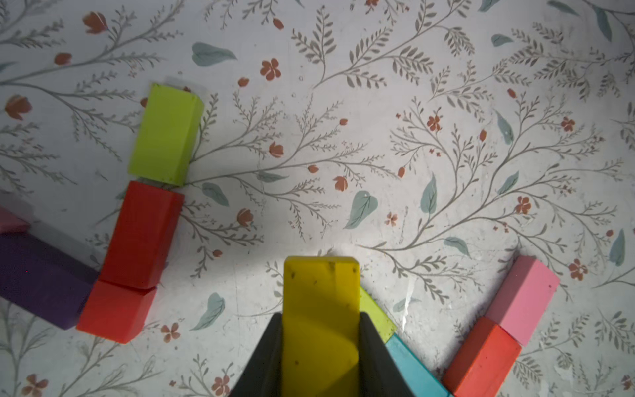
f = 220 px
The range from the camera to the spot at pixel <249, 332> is 16 centimeters.
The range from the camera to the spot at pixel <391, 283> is 18 centimeters.
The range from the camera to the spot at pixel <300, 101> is 18 centimeters.
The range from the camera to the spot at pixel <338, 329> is 8 centimeters.
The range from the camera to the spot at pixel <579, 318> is 20 centimeters.
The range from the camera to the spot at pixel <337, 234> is 17 centimeters.
